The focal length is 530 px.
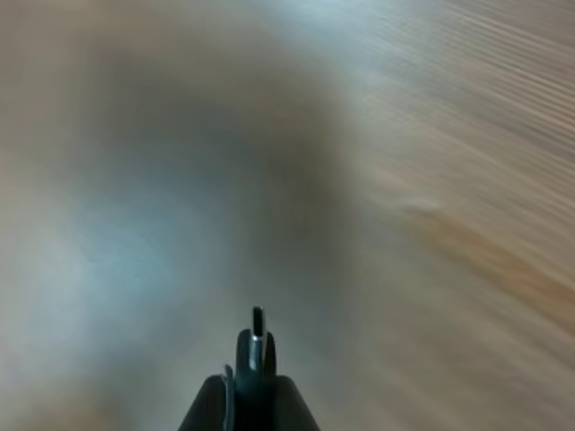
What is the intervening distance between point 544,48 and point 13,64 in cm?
32.6

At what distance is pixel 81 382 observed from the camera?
339 mm

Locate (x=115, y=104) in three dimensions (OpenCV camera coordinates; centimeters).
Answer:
(-10.4, -6.7, 31.2)

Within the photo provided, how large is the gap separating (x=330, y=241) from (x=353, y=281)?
21 mm

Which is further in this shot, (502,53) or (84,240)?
(84,240)

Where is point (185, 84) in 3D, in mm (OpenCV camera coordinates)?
(-56, -72, 287)

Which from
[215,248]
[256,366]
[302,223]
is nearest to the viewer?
[256,366]

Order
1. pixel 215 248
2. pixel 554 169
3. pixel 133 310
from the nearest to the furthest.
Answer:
1. pixel 554 169
2. pixel 215 248
3. pixel 133 310

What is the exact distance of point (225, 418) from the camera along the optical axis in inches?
2.99

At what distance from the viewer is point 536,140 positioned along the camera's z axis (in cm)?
21.1

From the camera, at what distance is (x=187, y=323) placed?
0.294m

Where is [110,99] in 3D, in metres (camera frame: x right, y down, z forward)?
(-0.107, -0.070, 0.314)

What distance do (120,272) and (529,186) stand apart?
226 millimetres

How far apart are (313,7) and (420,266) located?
129 mm

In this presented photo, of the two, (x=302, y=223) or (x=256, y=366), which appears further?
(x=302, y=223)

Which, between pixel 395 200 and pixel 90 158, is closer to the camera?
pixel 395 200

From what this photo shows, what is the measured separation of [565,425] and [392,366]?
0.069 m

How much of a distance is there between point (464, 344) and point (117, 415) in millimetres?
216

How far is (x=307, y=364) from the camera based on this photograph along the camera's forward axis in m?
0.262

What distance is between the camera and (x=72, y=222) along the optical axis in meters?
0.334

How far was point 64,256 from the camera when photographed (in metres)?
0.339

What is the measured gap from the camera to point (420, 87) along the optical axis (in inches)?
9.07

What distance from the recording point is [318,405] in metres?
0.260
